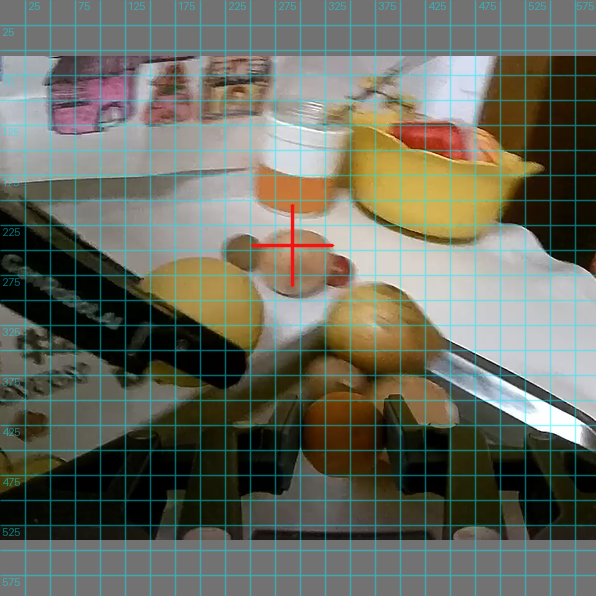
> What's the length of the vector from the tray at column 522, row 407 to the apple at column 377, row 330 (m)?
0.106 m
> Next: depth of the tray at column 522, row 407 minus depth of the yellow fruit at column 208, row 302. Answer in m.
0.074 m
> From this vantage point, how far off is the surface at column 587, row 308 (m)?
0.400 m
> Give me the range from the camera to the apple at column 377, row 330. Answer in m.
0.241 m
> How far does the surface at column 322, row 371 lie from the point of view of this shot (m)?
0.237 m
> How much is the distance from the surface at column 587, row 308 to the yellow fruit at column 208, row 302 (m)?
0.395 m
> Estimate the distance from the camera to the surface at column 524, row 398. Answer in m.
0.252 m
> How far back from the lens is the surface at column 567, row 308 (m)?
0.392 m
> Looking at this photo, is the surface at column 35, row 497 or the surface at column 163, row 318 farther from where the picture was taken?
the surface at column 163, row 318
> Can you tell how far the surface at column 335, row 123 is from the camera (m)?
0.416 m
